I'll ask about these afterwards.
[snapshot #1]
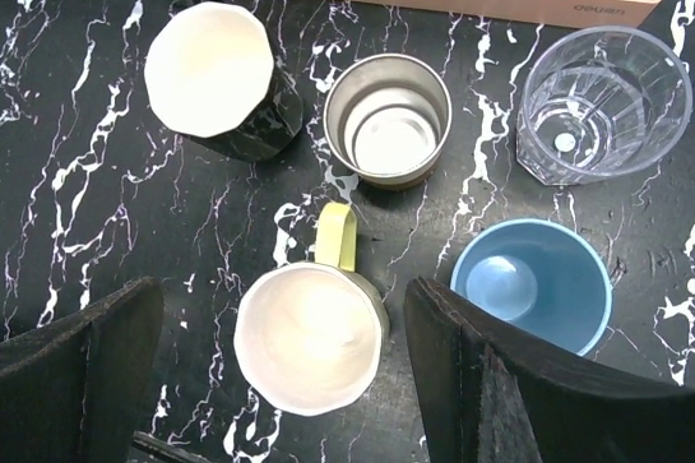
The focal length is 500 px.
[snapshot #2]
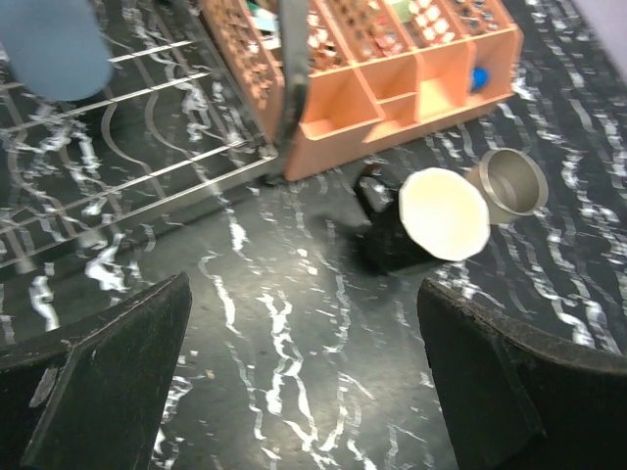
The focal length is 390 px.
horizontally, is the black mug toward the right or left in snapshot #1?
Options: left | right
left
